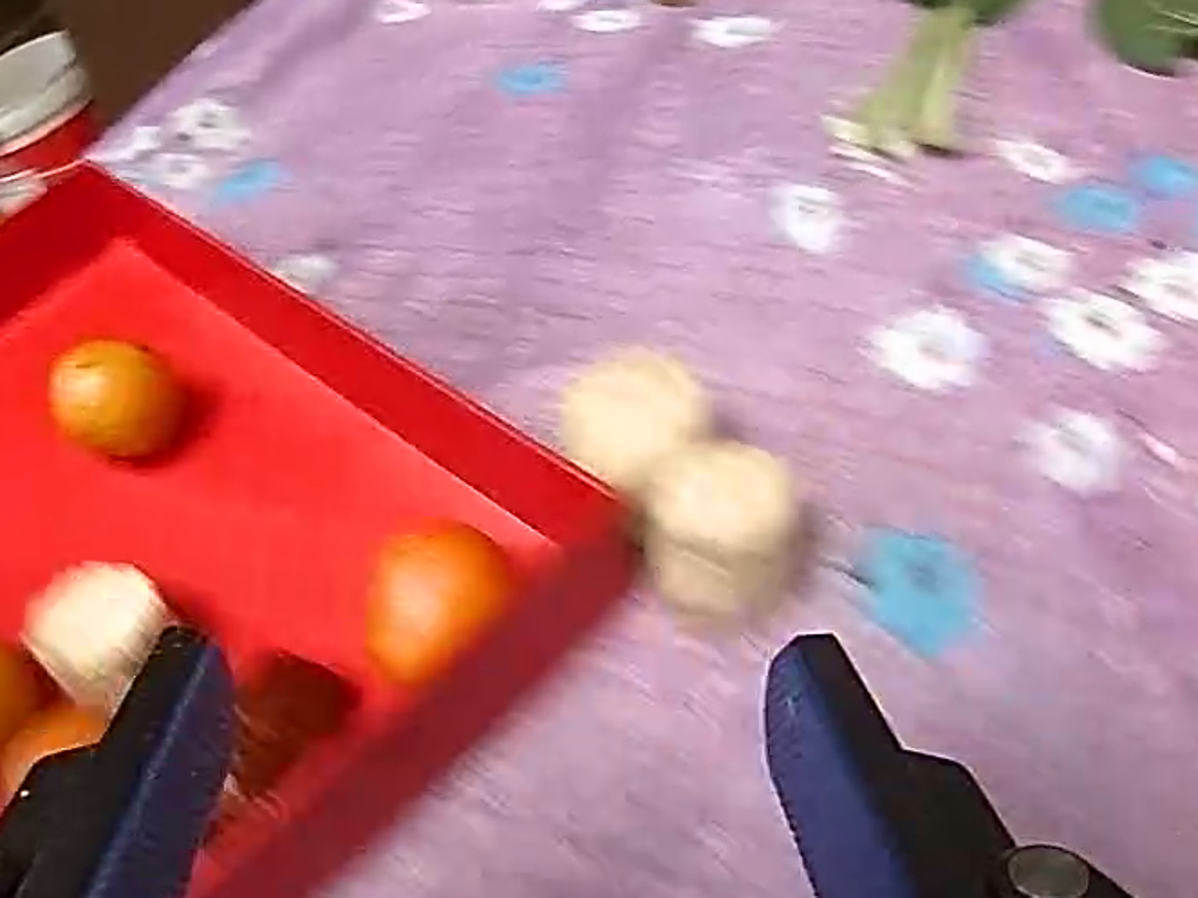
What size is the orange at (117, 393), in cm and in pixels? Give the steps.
Real size ≈ 3.0 cm
Edge pixels: (117, 342), (117, 459)
Size in the image = 459 − 342 = 117 px
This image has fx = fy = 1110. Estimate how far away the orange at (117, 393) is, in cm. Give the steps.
Depth = focal length × real size ÷ size in the image = 1110 × 3.0 ÷ 117 = 28.5 cm
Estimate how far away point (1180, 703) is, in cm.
16.8
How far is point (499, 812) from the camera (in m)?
0.196
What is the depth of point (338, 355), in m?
0.266
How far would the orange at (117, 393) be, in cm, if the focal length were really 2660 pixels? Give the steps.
Depth = focal length × real size ÷ size in the image = 2660 × 3.0 ÷ 117 = 68.2 cm
